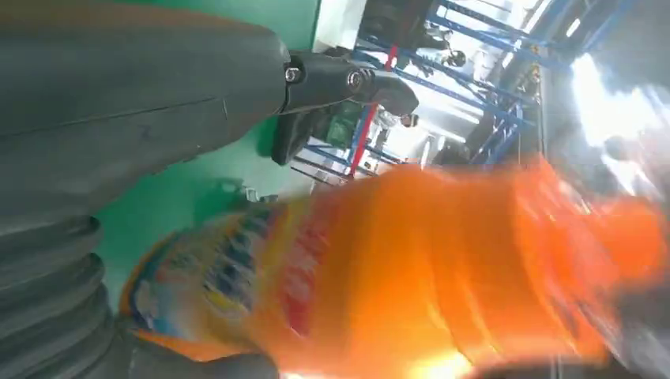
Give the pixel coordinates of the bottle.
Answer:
(442, 269)

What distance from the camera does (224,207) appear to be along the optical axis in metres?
0.67
